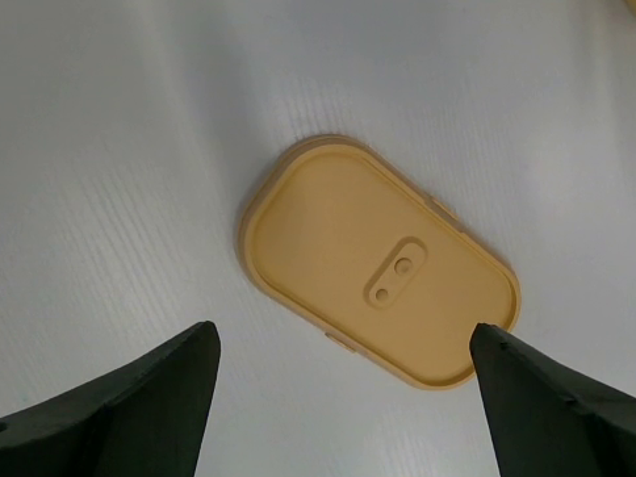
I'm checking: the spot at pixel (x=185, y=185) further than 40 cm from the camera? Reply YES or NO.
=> NO
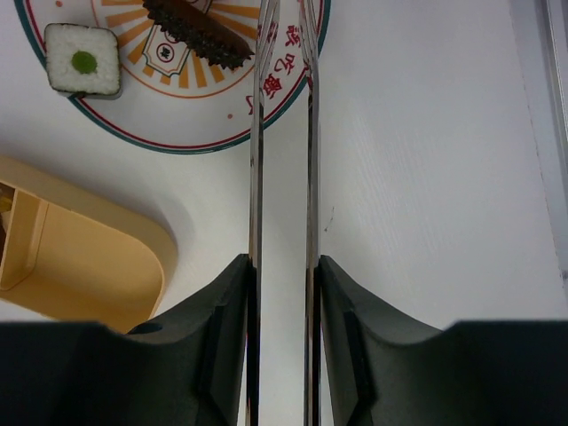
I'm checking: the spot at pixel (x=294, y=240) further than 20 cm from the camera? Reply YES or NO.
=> YES
